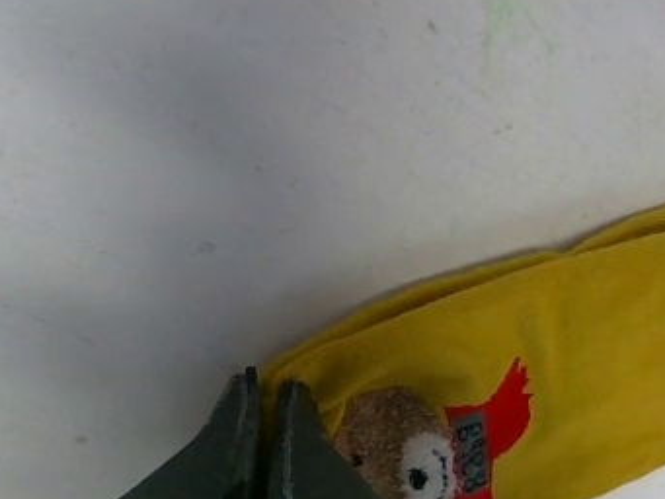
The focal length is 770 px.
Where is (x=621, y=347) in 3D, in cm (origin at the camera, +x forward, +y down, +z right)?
(18.0, 2.3, 6.8)

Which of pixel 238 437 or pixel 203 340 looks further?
pixel 203 340

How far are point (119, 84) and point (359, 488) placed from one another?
0.074 meters

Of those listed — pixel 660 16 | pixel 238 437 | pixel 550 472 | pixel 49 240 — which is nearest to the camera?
pixel 238 437

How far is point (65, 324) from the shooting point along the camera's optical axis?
5.44 inches

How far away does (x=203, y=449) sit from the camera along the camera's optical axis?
102 mm

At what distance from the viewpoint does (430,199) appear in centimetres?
15.2

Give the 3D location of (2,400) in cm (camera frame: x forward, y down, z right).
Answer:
(14.1, 2.9, -6.3)

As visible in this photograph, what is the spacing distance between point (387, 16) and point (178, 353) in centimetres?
7.4

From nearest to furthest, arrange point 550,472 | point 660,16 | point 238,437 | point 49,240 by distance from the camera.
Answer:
point 238,437 < point 49,240 < point 660,16 < point 550,472

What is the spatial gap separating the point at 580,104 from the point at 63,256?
0.103 metres

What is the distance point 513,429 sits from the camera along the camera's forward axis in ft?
0.577

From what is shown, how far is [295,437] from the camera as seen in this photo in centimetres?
10.7

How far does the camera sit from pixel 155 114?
0.127 meters

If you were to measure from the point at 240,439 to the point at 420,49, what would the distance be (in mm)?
75

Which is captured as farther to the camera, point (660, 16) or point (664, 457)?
point (664, 457)

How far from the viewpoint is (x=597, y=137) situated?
159 mm

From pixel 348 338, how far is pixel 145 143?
0.056 meters

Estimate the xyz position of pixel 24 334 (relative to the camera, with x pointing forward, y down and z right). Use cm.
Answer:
(13.6, 1.5, -5.6)

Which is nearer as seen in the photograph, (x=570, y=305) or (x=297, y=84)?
(x=297, y=84)

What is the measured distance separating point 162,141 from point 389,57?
42mm

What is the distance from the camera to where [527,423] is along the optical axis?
177mm

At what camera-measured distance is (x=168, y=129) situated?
0.128 metres
